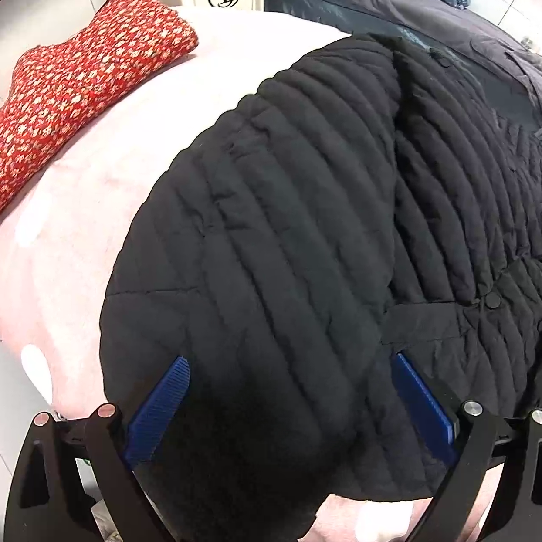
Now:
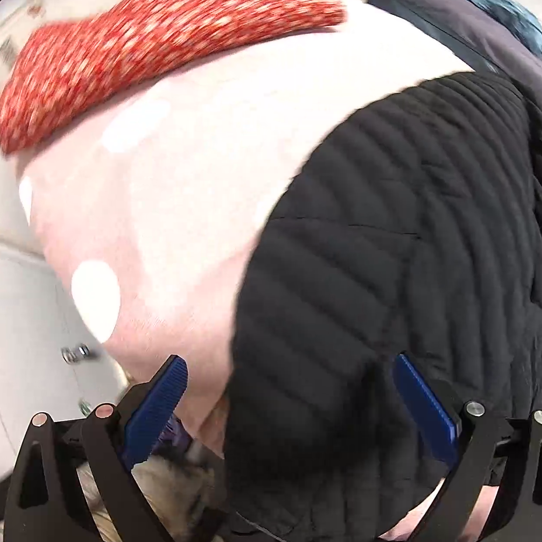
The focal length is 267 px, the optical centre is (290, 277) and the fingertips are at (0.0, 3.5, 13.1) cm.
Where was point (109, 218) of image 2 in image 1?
[30, 305]
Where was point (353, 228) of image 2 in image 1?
[149, 295]
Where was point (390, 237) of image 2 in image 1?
[174, 295]
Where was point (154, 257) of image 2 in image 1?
[59, 335]
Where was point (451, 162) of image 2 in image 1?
[244, 185]
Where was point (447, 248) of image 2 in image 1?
[219, 293]
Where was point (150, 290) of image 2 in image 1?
[62, 362]
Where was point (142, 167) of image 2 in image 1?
[41, 258]
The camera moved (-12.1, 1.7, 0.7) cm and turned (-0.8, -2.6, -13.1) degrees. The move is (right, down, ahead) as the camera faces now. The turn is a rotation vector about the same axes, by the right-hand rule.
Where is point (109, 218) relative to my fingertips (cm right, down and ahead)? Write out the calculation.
Match in image 1: (30, 305)
Lens distortion: too large to triangulate
Depth: about 19.5 cm
Right of the camera: about -16.3 cm
Down from the camera: about -5.3 cm
Offset = (right, down, depth) - fingertips = (-16.3, -5.3, 19.5) - (0.0, 3.5, 13.1) = (-16.3, -8.8, 6.4) cm
Between the fingers? no
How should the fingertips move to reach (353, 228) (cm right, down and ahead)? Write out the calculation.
Match in image 1: (149, 295)
Lens distortion: too large to triangulate
Depth: about 15.2 cm
Right of the camera: about 3.7 cm
Down from the camera: about -2.9 cm
Offset = (right, down, depth) - fingertips = (3.7, -2.9, 15.2) - (0.0, 3.5, 13.1) = (3.7, -6.4, 2.1) cm
Between the fingers? no
